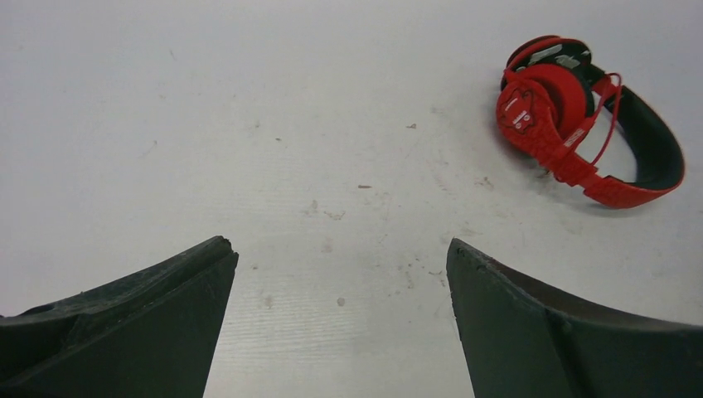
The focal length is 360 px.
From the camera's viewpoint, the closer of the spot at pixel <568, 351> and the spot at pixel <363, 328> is the spot at pixel <568, 351>.
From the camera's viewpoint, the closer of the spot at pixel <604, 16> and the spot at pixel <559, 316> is the spot at pixel <559, 316>.
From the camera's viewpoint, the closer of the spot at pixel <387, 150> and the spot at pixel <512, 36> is the spot at pixel <387, 150>.
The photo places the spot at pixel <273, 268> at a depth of 30.0 centimetres.
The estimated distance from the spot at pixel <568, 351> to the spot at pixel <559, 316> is 0.8 centimetres.
